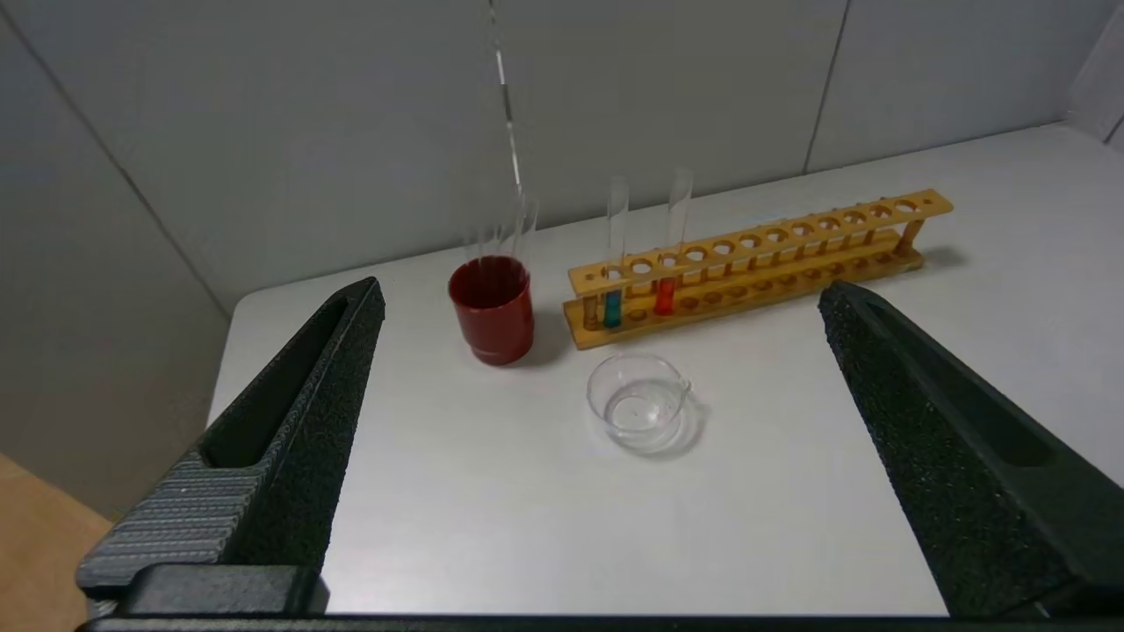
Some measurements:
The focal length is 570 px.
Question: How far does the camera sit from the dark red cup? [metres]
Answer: 0.590

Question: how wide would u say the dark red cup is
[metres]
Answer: 0.073

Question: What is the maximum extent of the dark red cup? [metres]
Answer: 0.110

